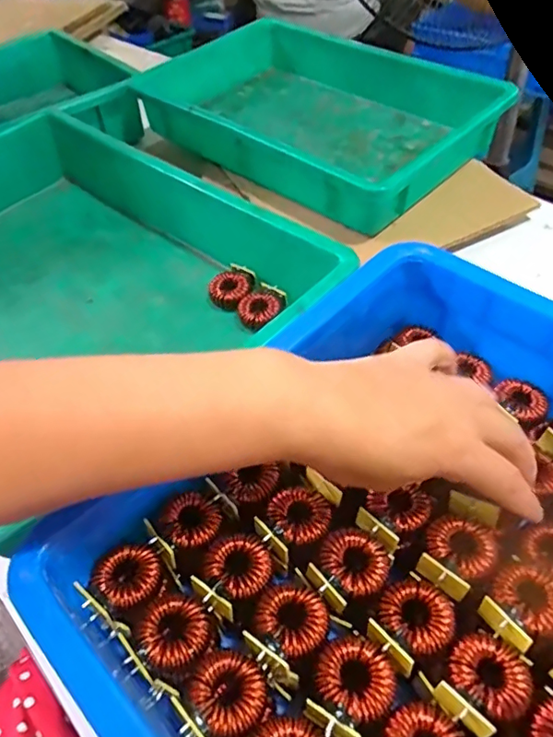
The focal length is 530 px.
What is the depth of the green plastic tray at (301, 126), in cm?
60.7
